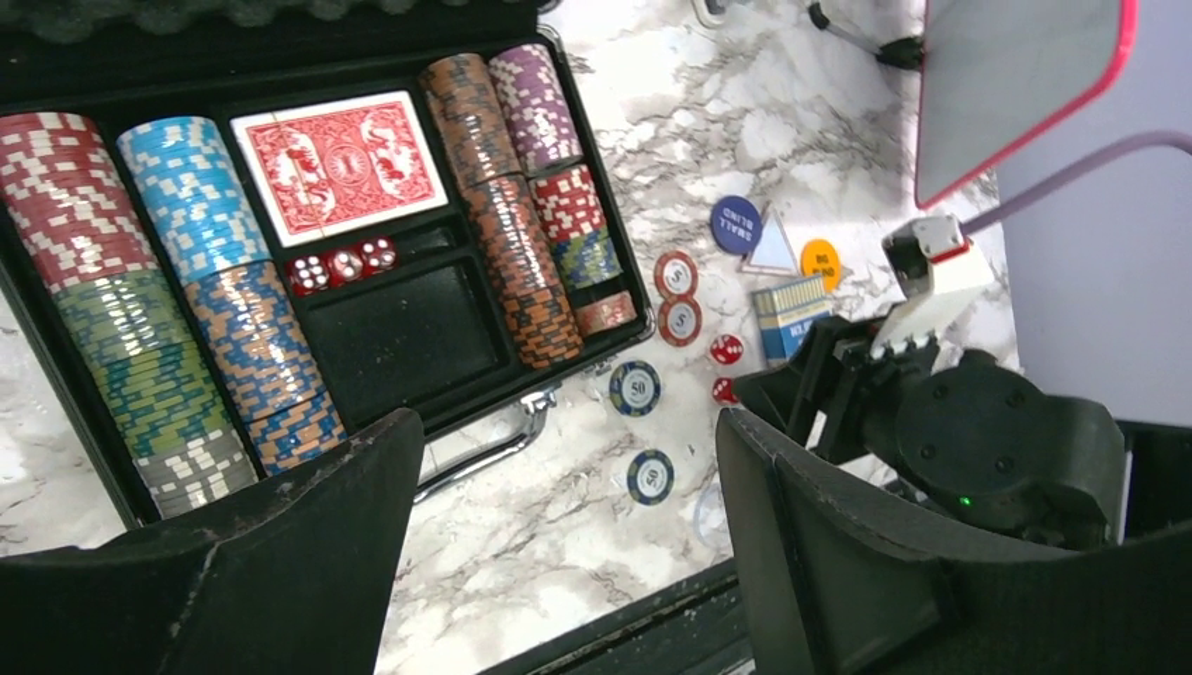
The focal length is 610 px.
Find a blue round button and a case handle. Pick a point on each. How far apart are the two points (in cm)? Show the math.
Blue round button: at (734, 211), depth ~ 48.6 cm
Case handle: at (536, 404), depth ~ 36.2 cm
Offset in the image plane ~ 20.2 cm
Depth offset = 48.6 - 36.2 = 12.4 cm
Straight-line distance = sqrt(offset in the image plane**2 + depth offset**2) = sqrt(20.2**2 + 12.4**2) = 23.7 cm
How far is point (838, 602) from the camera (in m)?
0.078
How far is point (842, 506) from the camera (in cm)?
8.5
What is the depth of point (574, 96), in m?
0.380
